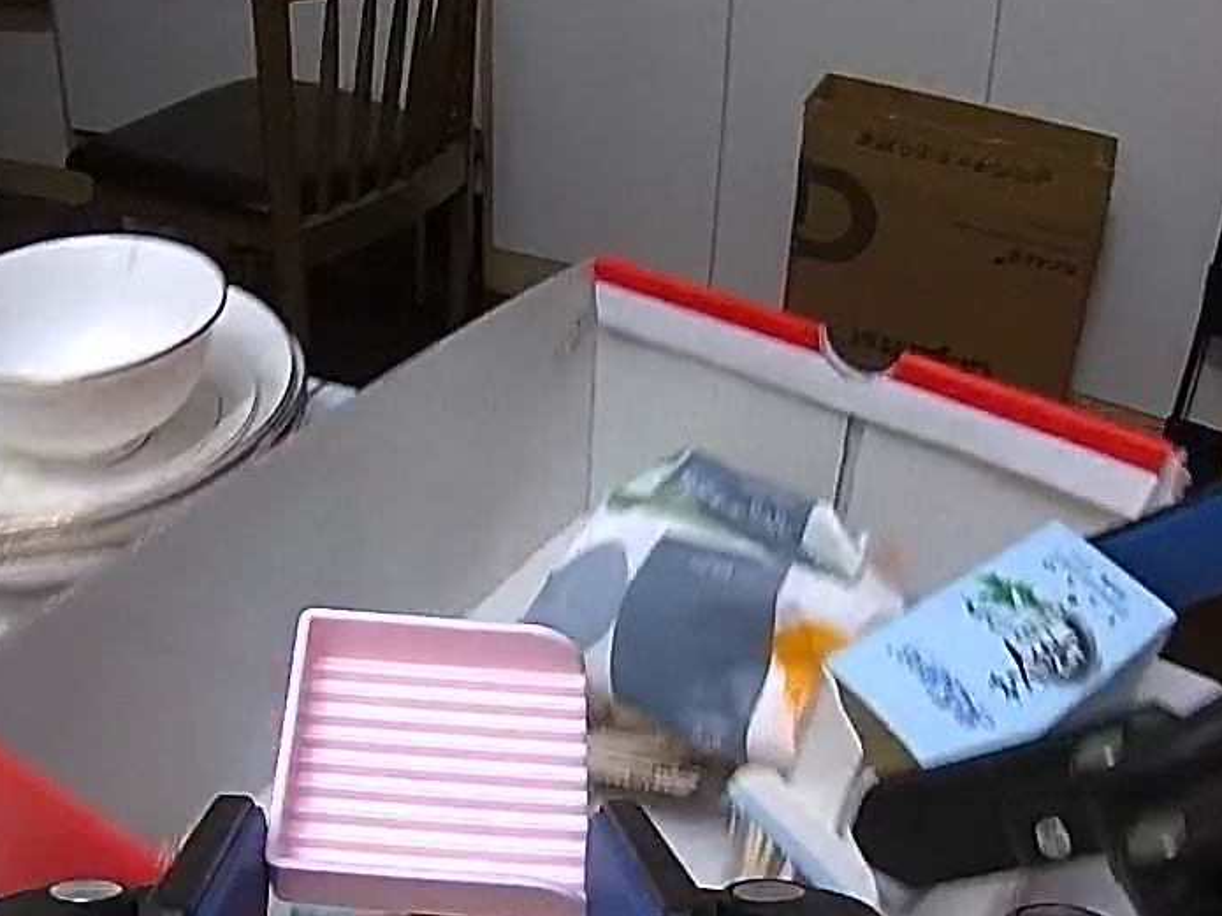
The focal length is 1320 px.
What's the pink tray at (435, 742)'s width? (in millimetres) The estimated width of the pink tray at (435, 742) is 41 millimetres.
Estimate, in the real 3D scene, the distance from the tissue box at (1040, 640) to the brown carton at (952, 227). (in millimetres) Straight-line distance, the tissue box at (1040, 640) to the brown carton at (952, 227): 1650 millimetres.
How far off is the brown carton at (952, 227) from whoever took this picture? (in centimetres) The brown carton at (952, 227) is at a depth of 167.1 centimetres.
